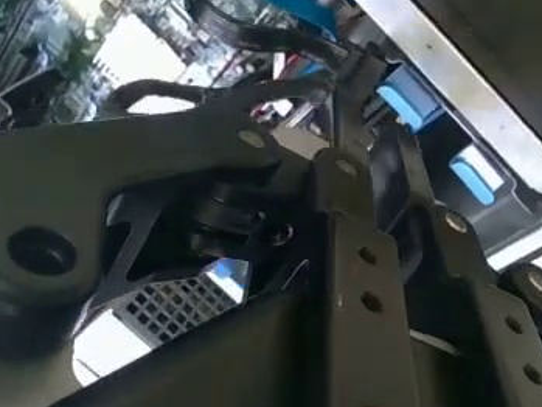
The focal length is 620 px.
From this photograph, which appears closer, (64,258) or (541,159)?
(64,258)

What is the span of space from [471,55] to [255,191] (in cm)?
7.1

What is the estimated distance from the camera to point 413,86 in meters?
0.170

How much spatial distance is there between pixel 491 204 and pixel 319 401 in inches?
4.97

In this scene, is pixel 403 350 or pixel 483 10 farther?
pixel 483 10

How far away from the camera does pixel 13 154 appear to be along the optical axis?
0.086 metres

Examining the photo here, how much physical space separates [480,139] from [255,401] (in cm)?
11.8

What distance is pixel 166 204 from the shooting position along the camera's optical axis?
0.337 ft

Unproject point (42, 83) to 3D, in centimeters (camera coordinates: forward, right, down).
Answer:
(37.8, -13.4, -7.2)

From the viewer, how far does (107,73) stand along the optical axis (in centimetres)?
38.7

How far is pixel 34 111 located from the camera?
0.394 m

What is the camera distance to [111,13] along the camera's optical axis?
14.48 inches

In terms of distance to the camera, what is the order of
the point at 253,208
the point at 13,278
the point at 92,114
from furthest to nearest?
the point at 92,114 > the point at 253,208 > the point at 13,278

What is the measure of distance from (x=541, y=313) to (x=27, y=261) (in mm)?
84

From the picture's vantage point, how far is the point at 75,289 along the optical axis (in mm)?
73

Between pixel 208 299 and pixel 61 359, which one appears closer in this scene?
pixel 61 359

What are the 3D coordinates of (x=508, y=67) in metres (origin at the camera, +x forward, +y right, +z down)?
(0.143, 0.058, -0.033)

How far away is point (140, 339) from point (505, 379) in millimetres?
217

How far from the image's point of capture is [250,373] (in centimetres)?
7.8

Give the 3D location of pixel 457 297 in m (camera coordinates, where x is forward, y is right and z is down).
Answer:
(0.100, 0.031, 0.016)

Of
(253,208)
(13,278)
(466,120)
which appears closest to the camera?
(13,278)

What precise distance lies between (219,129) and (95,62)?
0.308 meters

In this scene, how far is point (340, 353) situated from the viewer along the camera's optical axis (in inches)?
2.92
